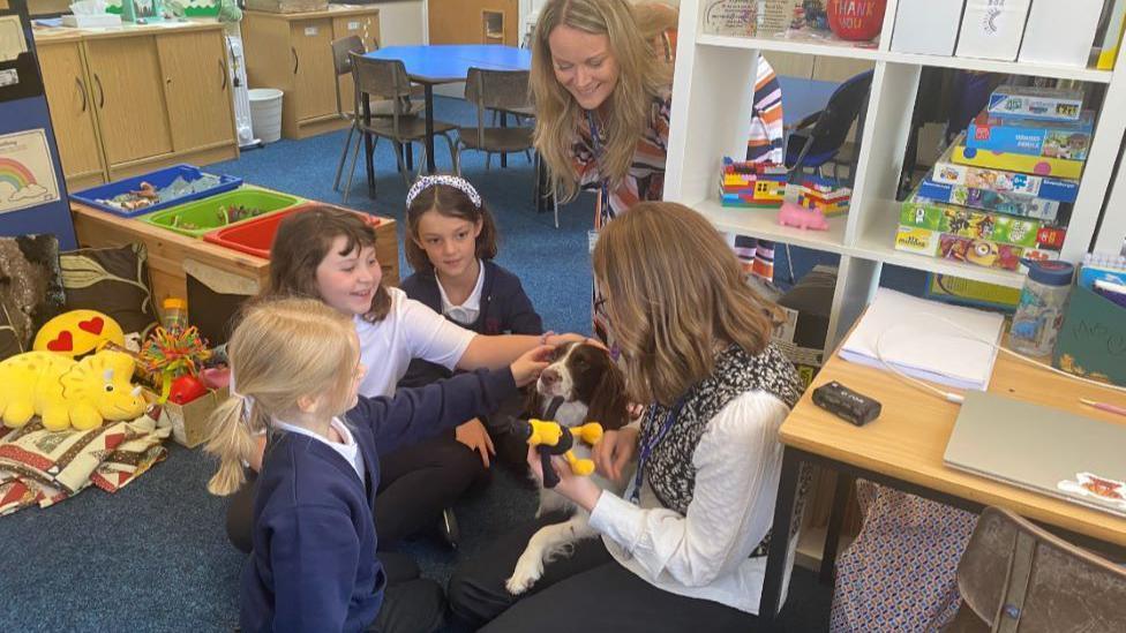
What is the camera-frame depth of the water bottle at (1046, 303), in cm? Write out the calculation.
Edges: (1051, 259), (1032, 357)
Physical size parallel to the image plane ≈ 18.1 cm
Size in the image = √((1051 − 1032)² + (357 − 259)²) = 100 px
Focal length ≈ 830 px
Distance = focal length × physical size ÷ size in the image = 830 × 18.1 ÷ 100 = 150.2 cm
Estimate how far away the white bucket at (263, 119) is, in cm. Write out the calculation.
Edges: (265, 88), (265, 144)
Physical size parallel to the image plane ≈ 40.2 cm
Size in the image = 144 − 88 = 56 px
Distance = focal length × physical size ÷ size in the image = 830 × 40.2 ÷ 56 = 595.8 cm
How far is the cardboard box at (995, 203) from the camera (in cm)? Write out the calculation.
Edges: (916, 187), (1059, 212)
Physical size parallel to the image plane ≈ 28.7 cm
Size in the image = √((1059 − 916)² + (212 − 187)²) = 145 px
Distance = focal length × physical size ÷ size in the image = 830 × 28.7 ÷ 145 = 164.3 cm
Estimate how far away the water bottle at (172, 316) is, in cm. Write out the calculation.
Edges: (174, 297), (174, 331)
Physical size parallel to the image plane ≈ 11.4 cm
Size in the image = 331 − 297 = 34 px
Distance = focal length × physical size ÷ size in the image = 830 × 11.4 ÷ 34 = 278.3 cm
